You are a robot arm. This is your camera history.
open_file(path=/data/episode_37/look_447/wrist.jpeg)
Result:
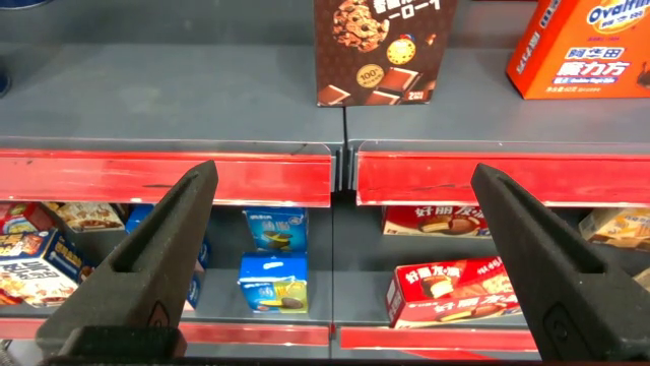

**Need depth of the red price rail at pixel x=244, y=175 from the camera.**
24.5 centimetres

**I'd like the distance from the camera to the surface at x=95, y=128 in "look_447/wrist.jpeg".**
25.7 centimetres

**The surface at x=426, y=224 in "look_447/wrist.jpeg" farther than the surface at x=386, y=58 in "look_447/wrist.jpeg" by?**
39.5 centimetres

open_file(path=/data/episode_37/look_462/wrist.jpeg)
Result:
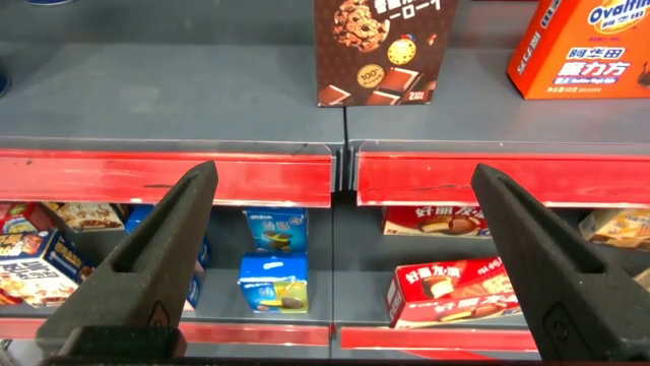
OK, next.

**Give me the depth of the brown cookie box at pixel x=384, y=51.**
22.7 centimetres

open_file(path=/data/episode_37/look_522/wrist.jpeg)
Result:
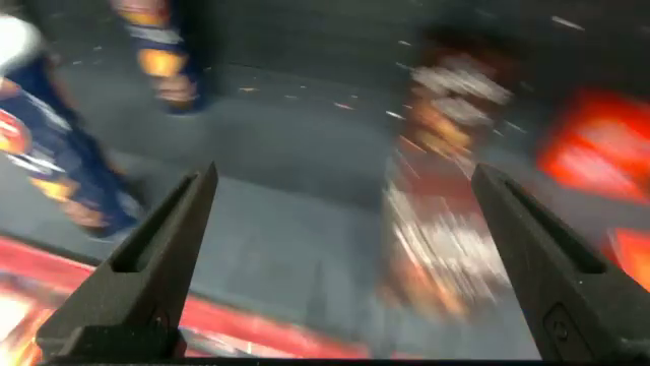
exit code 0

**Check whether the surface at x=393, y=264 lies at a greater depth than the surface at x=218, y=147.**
no

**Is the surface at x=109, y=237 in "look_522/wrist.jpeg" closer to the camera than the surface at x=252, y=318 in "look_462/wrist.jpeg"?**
yes

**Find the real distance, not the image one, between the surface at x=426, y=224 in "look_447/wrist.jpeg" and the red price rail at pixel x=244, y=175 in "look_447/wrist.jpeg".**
46.5 centimetres

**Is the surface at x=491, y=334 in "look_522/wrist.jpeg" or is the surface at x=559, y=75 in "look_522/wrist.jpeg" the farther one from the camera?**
the surface at x=559, y=75 in "look_522/wrist.jpeg"

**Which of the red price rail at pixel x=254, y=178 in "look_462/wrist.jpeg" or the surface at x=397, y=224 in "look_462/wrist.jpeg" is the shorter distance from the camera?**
the red price rail at pixel x=254, y=178 in "look_462/wrist.jpeg"

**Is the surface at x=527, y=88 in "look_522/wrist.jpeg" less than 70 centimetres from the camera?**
yes

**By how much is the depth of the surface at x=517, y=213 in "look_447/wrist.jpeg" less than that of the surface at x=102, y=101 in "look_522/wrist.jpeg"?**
39.3 centimetres

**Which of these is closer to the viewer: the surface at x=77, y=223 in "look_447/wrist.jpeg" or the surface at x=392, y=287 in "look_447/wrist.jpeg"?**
the surface at x=392, y=287 in "look_447/wrist.jpeg"

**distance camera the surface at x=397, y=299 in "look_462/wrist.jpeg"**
49.5 centimetres

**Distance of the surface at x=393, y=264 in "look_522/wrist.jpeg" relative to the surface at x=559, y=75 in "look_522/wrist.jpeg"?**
30.9 centimetres

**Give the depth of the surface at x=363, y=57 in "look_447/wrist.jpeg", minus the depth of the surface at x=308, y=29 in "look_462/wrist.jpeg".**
-11.7 centimetres

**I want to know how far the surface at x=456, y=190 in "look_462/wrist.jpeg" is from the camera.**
23.8 centimetres

